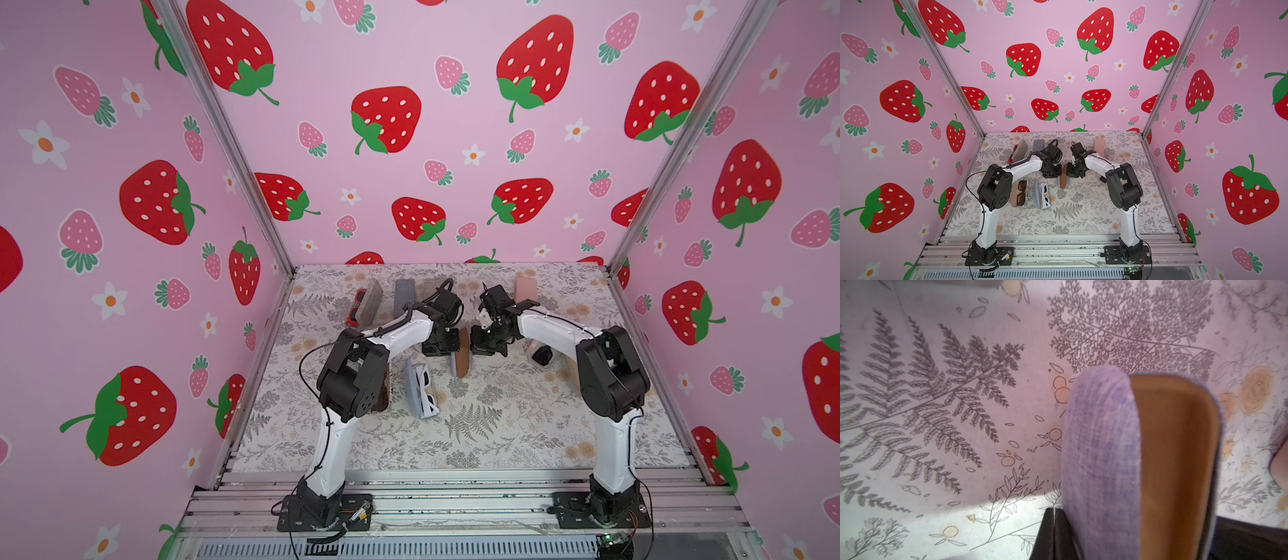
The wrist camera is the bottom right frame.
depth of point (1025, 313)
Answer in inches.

About 3.4 inches

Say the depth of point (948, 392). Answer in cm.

About 8.4 centimetres

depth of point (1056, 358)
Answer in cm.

About 9.4 centimetres

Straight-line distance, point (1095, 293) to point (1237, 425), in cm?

About 16.9 centimetres

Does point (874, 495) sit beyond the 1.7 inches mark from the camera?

Yes

